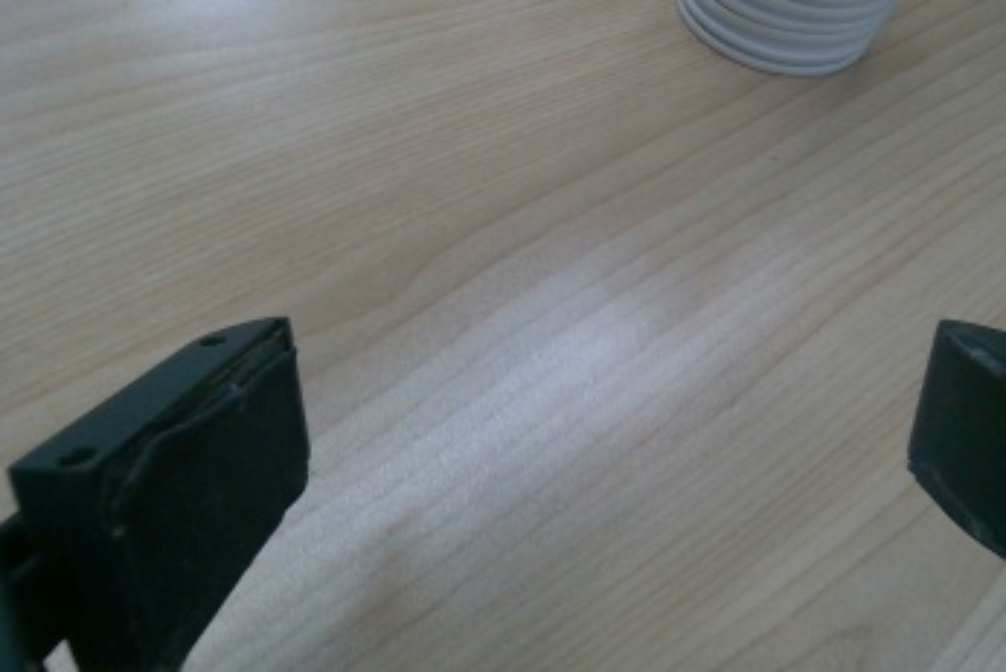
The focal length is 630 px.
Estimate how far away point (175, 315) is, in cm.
14.9
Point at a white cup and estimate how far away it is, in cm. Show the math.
Position in the image: (795, 36)
Edge pixels: (699, 37), (873, 37)
Span in pixels = 873 - 699 = 174 px
Physical span: about 5.7 cm
Depth = focal length * physical span / span in pixels = 630 * 5.7 / 174 = 20.6 cm
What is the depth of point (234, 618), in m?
0.121
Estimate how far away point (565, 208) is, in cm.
17.5
